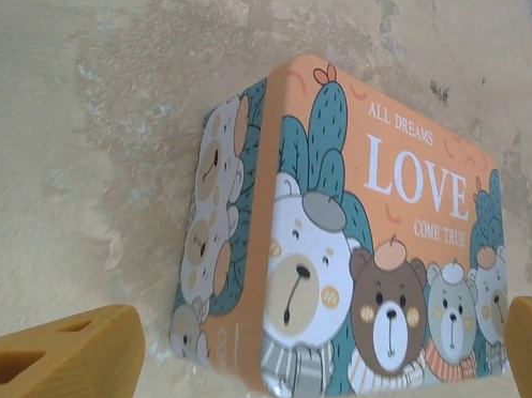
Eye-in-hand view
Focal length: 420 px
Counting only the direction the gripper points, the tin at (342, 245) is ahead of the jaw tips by 2.5 inches.
